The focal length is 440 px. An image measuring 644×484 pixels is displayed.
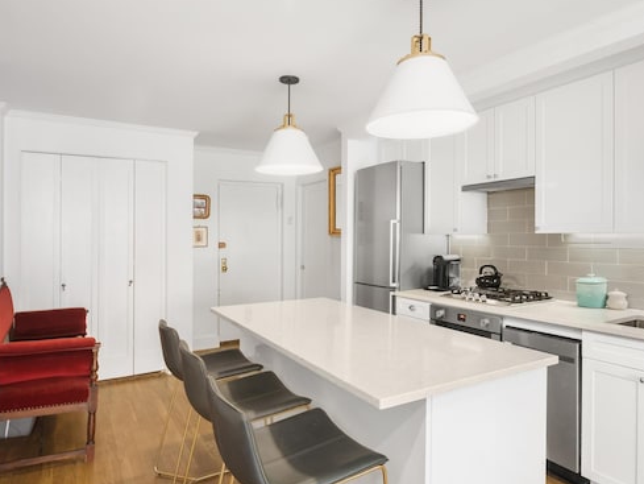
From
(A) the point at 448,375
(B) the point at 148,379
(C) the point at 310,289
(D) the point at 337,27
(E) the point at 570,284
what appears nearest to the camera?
(A) the point at 448,375

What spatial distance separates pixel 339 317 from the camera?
2.49m

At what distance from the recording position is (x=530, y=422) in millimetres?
1634

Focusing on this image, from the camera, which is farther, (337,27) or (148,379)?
(148,379)

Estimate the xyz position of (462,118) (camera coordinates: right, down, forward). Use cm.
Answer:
(59, -52, 185)

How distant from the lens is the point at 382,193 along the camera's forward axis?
3.81 metres

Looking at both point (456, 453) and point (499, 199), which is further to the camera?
point (499, 199)

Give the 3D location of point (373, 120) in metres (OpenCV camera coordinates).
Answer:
(0.20, -0.47, 1.70)

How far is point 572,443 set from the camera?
7.65 feet

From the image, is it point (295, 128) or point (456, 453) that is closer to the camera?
point (456, 453)

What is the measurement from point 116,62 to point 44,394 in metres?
2.10

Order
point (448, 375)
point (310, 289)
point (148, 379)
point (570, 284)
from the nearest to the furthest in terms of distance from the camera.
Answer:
1. point (448, 375)
2. point (570, 284)
3. point (148, 379)
4. point (310, 289)

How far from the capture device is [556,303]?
2.90 metres

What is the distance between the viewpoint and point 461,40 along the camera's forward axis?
2497 millimetres

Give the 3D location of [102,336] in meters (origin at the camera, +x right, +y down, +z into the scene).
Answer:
(-2.10, 0.91, 4.19)

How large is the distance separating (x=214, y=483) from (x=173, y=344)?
0.93m

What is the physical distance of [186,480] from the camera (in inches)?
90.4

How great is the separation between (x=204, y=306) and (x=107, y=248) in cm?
151

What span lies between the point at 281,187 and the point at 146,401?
10.3ft

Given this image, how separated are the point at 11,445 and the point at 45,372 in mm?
683

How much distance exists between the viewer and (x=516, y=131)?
2979 millimetres

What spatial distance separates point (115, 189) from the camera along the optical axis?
4.25 meters

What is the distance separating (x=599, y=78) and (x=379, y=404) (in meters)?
2.38
